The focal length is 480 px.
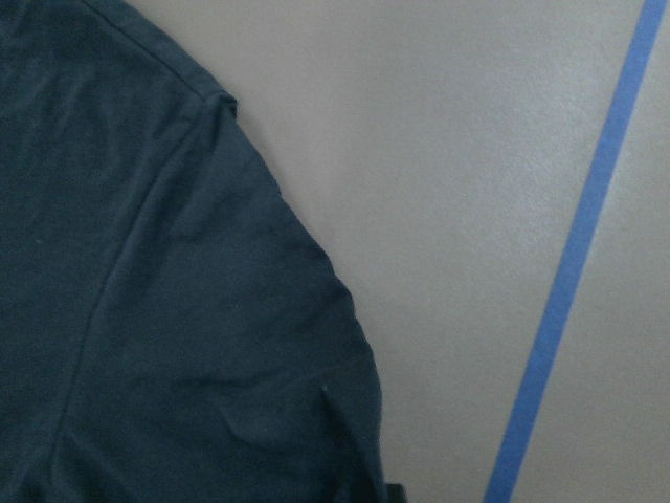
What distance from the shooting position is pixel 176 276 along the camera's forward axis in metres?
0.228

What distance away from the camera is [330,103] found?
0.243 metres

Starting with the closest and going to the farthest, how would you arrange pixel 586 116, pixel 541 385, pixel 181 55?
pixel 541 385 < pixel 586 116 < pixel 181 55

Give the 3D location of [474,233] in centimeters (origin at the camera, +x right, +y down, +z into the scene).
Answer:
(6.3, -0.8, 22.1)

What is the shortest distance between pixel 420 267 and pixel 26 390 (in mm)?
185

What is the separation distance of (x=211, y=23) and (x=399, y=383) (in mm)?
209

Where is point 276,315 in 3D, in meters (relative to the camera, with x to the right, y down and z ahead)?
(-0.027, 0.030, 0.219)

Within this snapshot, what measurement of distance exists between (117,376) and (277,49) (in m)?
0.178

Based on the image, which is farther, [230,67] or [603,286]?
[230,67]

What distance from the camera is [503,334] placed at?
0.210m

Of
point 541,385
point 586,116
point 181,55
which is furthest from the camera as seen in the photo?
point 181,55

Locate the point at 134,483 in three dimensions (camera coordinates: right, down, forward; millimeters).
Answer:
(-87, 100, 208)

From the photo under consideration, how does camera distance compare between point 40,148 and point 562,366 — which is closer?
point 562,366

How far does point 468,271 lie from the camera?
0.714 ft

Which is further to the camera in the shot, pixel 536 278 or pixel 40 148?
pixel 40 148

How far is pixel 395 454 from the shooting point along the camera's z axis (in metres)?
0.204

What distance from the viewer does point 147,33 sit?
0.255 meters

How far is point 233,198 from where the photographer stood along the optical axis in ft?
0.763

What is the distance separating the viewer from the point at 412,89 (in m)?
0.240

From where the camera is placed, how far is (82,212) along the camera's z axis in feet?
0.777

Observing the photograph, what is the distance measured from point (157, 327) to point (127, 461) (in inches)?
2.30

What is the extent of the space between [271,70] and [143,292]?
128 millimetres

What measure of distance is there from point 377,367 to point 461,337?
0.127 feet
